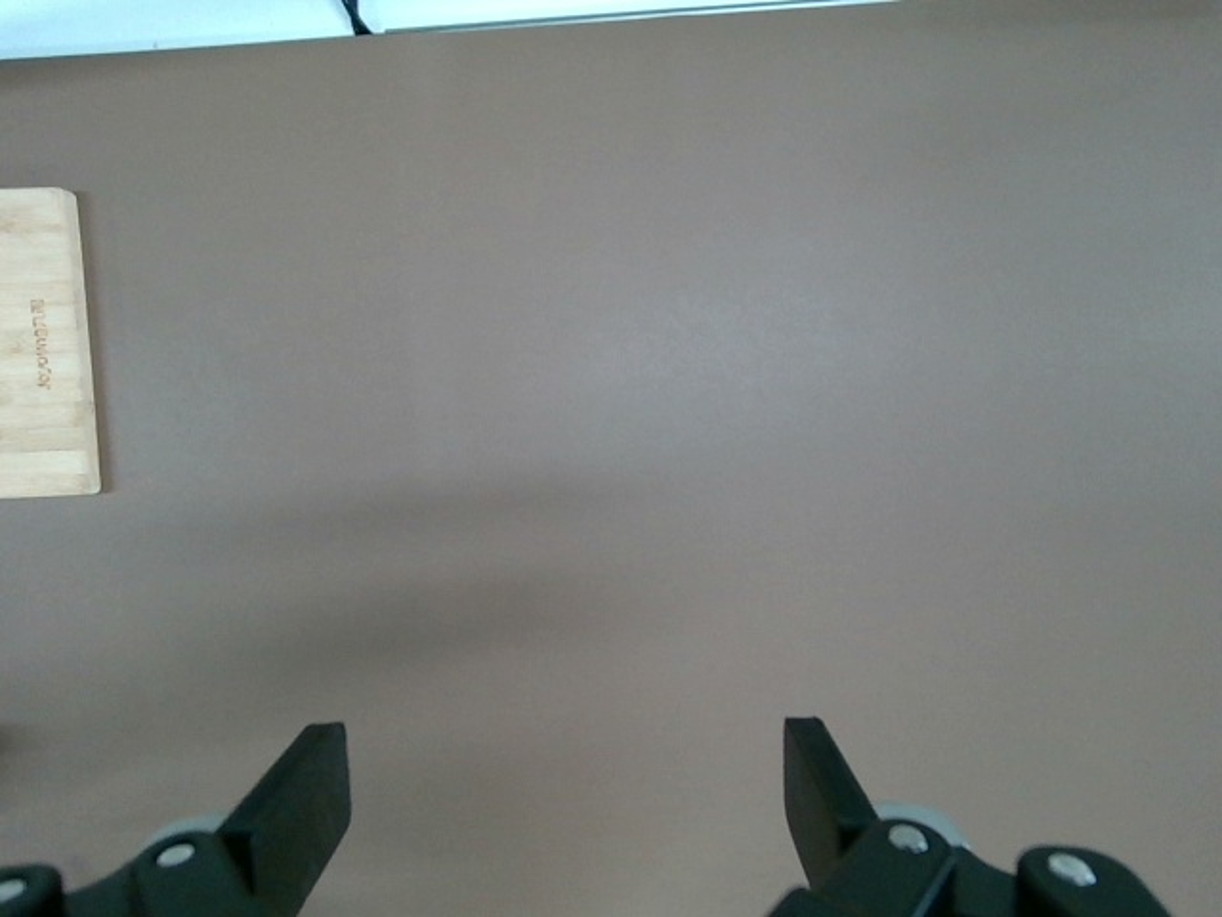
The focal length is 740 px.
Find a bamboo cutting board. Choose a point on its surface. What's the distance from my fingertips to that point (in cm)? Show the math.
Where the fingertips would meet: pixel (567, 730), depth ≈ 16.4 cm
Bamboo cutting board: pixel (48, 428), depth ≈ 58.4 cm
Ahead = object depth - fingertip depth = 58.4 - 16.4 = 42.0 cm
Right of the fingertips ≈ -44.2 cm
Down from the fingertips ≈ -8.6 cm
Distance = √(ahead² + right² + down²) = √(42.0² + (-44.2)² + (-8.6)²) = 61.6 cm
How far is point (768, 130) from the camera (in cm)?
58.5
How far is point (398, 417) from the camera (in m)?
0.597
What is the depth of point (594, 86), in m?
0.582
